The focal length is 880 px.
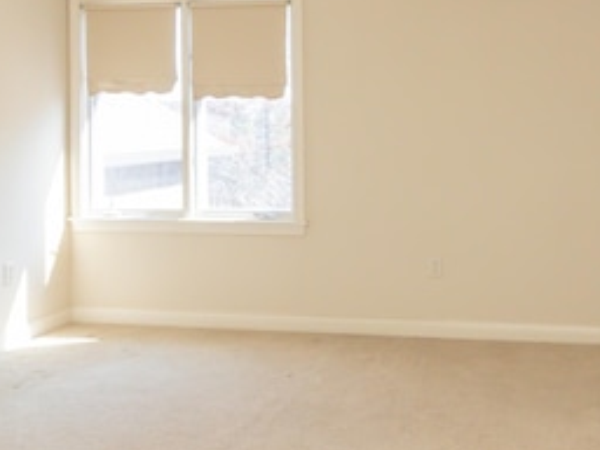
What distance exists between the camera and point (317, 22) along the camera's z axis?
5302 millimetres

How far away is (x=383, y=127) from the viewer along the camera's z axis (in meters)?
5.30

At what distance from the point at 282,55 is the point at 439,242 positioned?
59.0 inches

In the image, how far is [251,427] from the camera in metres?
3.79

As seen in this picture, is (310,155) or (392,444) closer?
(392,444)

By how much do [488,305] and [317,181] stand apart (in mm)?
1274

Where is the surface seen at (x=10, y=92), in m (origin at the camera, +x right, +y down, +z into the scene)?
(-1.67, -0.77, 5.08)

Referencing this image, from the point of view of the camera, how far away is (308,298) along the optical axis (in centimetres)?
550

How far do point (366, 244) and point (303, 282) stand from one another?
0.46 metres

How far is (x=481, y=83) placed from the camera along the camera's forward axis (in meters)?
5.13

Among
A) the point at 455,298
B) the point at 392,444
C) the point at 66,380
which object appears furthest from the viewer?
the point at 455,298

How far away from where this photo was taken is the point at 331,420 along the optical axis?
3.86 meters

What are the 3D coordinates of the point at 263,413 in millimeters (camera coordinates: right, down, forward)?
(-157, 826, 3961)

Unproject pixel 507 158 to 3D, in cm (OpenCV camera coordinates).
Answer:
(123, -40, 515)

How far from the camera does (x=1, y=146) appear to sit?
5.03 meters

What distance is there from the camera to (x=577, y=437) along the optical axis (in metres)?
3.61

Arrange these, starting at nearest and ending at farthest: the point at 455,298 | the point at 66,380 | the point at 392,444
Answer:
1. the point at 392,444
2. the point at 66,380
3. the point at 455,298

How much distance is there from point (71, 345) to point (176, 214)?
3.41 feet

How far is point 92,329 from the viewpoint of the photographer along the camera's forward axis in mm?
5595

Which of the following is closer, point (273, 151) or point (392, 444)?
point (392, 444)

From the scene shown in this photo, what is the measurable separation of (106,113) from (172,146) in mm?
514

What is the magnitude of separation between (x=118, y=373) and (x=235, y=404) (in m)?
0.82
